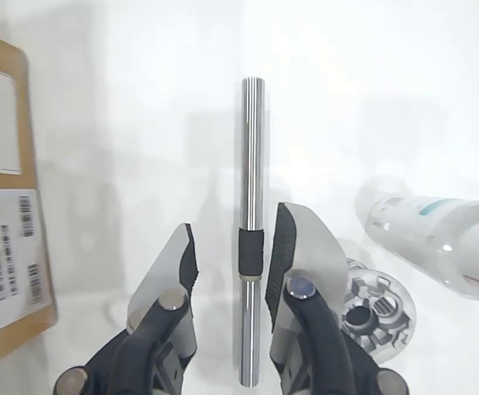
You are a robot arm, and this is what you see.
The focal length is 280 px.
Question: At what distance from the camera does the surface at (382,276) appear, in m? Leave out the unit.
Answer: 0.156

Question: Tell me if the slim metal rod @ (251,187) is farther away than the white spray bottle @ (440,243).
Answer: Yep.

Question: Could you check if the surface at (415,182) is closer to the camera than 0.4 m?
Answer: Yep.

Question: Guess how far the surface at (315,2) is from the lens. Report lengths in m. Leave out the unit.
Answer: 0.191

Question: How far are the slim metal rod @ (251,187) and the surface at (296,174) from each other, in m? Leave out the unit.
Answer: 0.034

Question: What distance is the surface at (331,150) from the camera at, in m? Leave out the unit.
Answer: 0.197

